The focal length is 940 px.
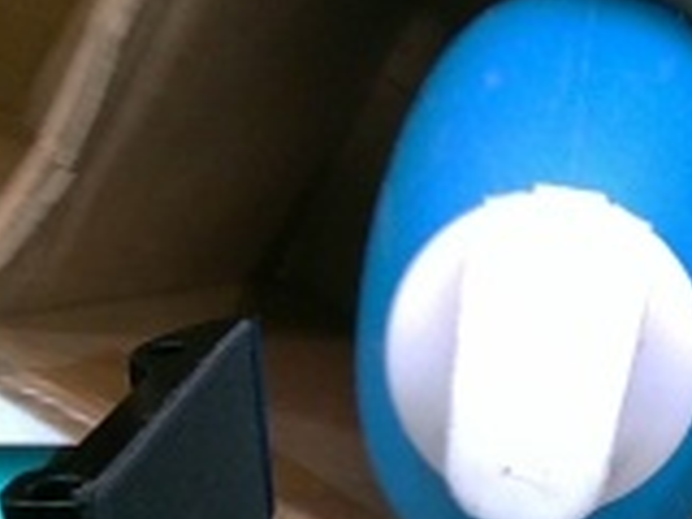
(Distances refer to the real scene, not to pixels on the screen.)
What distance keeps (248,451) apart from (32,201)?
0.184 ft

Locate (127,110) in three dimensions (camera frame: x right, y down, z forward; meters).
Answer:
(-0.031, -0.021, 0.149)

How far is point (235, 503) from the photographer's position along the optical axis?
0.095 m

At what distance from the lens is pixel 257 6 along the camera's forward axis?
0.175m

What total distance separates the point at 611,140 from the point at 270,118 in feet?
0.375

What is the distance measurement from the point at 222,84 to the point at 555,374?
10.5cm

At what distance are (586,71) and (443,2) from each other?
137 millimetres

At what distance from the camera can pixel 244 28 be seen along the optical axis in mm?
175

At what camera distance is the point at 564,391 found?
0.092 m

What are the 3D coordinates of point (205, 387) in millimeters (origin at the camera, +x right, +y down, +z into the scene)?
(-12, 12, 88)

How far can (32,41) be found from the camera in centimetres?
29.9

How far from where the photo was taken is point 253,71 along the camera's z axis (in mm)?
191

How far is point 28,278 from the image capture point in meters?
0.147

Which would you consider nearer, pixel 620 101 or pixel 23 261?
pixel 620 101

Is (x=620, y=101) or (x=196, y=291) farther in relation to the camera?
(x=196, y=291)

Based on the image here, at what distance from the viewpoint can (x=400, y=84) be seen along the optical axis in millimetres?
290

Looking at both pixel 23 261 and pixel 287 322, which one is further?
pixel 287 322
